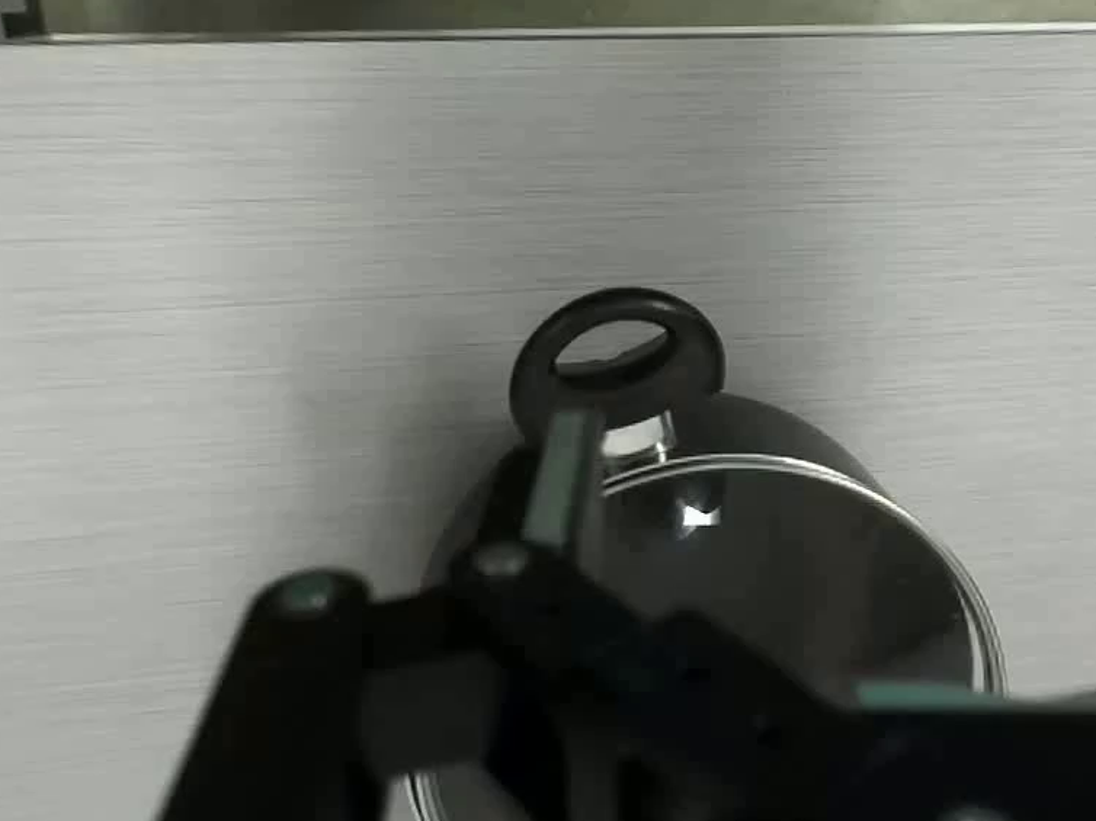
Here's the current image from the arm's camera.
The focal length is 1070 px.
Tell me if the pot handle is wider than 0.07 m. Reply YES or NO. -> NO.
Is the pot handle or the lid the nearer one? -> The pot handle.
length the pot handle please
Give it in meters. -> 0.081 m.
